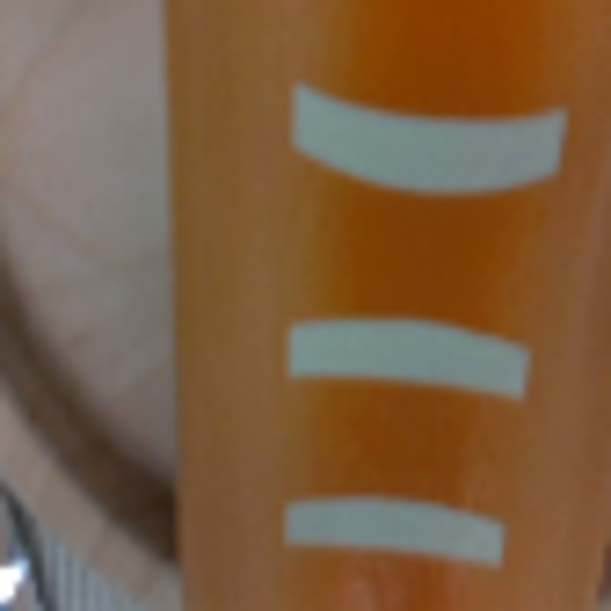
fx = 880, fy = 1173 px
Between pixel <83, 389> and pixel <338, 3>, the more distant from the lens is pixel <83, 389>.
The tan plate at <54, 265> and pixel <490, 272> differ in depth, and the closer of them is pixel <490, 272>.
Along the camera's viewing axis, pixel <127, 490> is 12 centimetres out.
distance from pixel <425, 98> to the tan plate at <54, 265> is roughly 6 centimetres
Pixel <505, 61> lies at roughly 7 centimetres from the camera.
